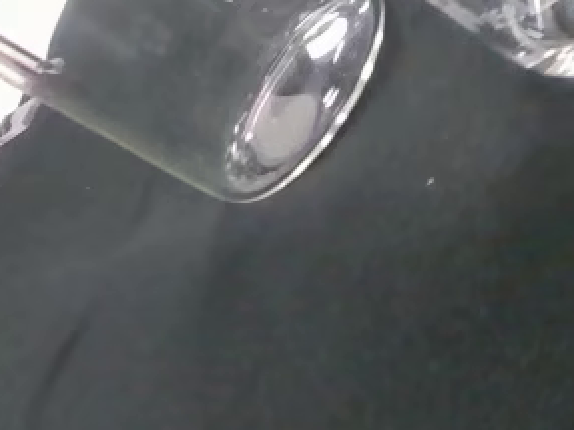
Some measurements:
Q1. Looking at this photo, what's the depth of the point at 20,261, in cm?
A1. Close to 41.9 centimetres.

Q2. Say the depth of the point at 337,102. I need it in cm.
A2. 25.9 centimetres from the camera.

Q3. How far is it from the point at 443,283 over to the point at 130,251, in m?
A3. Close to 0.153 metres.

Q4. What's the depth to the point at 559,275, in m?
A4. About 0.168 metres from the camera.

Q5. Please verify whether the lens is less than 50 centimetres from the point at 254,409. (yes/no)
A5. Yes.

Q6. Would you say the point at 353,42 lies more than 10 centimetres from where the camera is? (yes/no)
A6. Yes.

